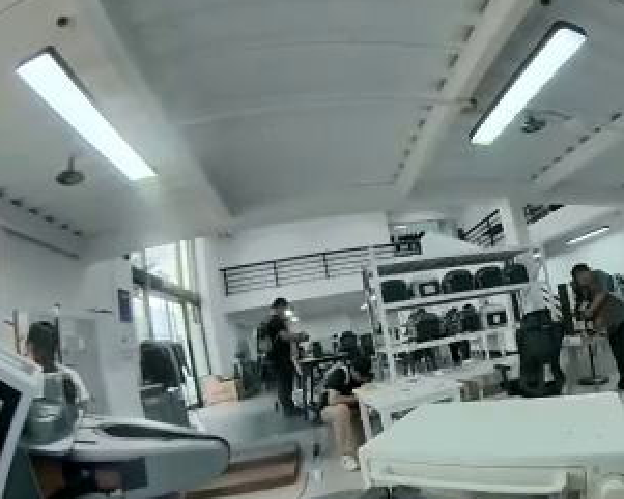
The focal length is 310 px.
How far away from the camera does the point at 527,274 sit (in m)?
2.904

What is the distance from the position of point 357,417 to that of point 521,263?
95.93 inches

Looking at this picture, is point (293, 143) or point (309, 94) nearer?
point (309, 94)

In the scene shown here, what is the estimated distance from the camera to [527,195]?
11.820 ft

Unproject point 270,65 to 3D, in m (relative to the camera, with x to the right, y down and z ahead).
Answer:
(-0.297, -1.172, 1.992)

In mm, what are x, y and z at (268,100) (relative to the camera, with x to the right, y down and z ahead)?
(-335, -1068, 2293)

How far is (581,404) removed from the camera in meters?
0.344

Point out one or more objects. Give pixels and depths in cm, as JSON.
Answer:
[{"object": "oven", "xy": [511, 456], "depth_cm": 27.2}]

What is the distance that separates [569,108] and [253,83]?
2.678 m

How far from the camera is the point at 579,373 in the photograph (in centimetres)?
292.7

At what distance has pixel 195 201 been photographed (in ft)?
11.376

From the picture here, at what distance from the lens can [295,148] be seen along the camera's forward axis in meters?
2.868

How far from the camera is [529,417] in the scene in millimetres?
370

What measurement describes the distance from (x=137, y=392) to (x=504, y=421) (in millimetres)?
3922

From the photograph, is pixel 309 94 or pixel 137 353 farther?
pixel 137 353

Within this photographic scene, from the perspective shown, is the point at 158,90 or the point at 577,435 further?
the point at 158,90

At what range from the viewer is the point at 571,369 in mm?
2971

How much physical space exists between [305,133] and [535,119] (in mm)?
1821
